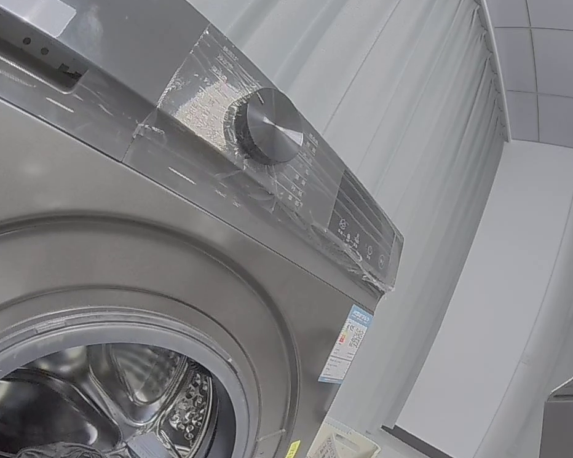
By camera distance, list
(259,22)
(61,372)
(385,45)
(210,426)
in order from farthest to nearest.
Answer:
(385,45), (259,22), (61,372), (210,426)

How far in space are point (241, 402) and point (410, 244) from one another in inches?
59.34

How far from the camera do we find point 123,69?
17.8cm

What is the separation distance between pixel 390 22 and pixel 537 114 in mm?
1991

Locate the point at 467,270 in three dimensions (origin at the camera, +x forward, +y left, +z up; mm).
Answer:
(2346, -1464, -279)

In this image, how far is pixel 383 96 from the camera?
1.254m

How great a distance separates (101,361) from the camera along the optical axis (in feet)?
1.501

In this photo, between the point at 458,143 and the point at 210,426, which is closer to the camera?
the point at 210,426

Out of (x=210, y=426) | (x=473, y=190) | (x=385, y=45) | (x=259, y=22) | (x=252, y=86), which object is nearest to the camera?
(x=252, y=86)

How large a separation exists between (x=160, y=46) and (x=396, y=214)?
1395mm

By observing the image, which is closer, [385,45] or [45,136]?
[45,136]

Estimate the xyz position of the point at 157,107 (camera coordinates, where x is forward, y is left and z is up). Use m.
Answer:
(0.196, 0.080, 0.078)

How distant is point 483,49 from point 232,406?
8.705 feet

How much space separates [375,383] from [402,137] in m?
1.370

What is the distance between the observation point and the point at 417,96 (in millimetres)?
1429

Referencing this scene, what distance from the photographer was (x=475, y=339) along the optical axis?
208.0 cm

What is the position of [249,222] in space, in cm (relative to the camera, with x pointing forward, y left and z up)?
(26.6, 3.0, 0.5)

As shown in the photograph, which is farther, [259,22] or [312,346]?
[259,22]

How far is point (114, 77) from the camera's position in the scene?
0.175 metres

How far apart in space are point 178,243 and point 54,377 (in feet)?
1.285

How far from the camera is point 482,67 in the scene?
1991 millimetres

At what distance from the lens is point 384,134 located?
1291mm

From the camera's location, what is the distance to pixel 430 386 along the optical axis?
2079 millimetres
